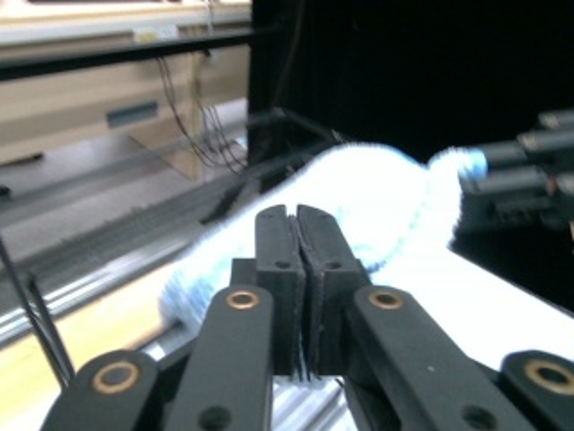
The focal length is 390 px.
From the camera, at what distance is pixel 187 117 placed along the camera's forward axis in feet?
5.266

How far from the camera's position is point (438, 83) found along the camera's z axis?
1256 millimetres

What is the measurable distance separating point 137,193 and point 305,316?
1708 mm

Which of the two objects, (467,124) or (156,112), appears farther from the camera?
(156,112)

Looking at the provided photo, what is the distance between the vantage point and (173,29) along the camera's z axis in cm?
133.3

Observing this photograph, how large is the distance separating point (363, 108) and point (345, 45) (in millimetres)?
236

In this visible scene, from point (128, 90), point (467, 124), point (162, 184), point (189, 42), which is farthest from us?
point (162, 184)

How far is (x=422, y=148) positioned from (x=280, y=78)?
54.6 centimetres

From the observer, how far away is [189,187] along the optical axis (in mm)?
1753

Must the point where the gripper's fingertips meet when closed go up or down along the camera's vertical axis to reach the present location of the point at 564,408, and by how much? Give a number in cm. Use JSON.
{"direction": "down", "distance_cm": 1.7}

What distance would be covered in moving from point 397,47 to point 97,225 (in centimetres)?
124.9

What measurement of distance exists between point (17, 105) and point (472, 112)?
1.377 m

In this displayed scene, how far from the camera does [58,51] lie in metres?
1.092

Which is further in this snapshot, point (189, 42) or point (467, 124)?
point (467, 124)

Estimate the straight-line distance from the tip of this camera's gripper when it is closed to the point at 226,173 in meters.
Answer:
1.823

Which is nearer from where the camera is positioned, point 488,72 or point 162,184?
point 488,72

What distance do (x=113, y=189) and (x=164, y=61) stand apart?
1.973ft

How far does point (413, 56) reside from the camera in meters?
1.283

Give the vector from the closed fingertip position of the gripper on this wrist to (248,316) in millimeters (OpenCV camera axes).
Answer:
(-6, 10, -47)

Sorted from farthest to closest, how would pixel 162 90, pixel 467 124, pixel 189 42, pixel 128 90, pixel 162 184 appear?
pixel 162 184 > pixel 162 90 > pixel 128 90 > pixel 467 124 > pixel 189 42

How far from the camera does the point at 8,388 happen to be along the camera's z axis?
361mm

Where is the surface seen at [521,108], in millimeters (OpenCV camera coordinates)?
(635, -292, 1119)

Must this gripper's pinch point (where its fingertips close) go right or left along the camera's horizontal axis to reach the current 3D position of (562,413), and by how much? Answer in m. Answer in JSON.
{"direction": "right", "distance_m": 0.035}

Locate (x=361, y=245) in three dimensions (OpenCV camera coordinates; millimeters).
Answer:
(22, 9, 121)

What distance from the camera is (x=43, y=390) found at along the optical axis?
364 mm

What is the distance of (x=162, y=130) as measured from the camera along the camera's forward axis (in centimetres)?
175.4

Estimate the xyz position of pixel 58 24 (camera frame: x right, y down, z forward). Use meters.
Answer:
(-0.662, -0.554, 1.063)
